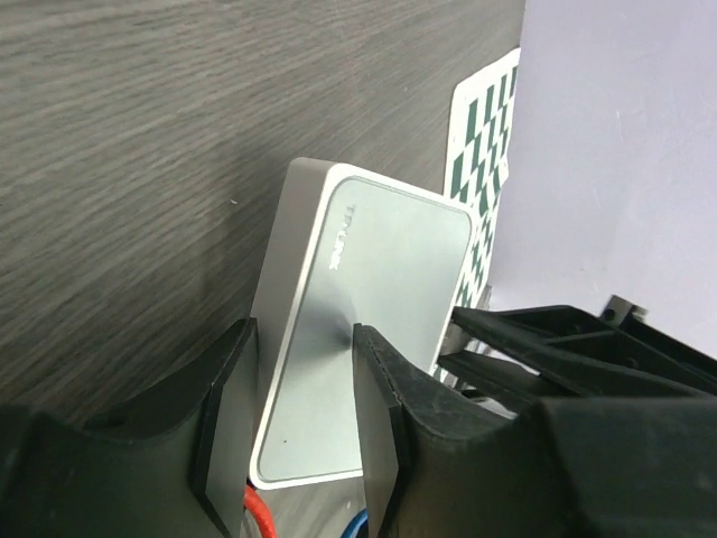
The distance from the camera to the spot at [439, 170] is 0.373 m.
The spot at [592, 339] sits 0.233 m from the camera.
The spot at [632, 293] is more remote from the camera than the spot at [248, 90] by 0.632 m.
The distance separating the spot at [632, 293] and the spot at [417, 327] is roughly 0.709 m.
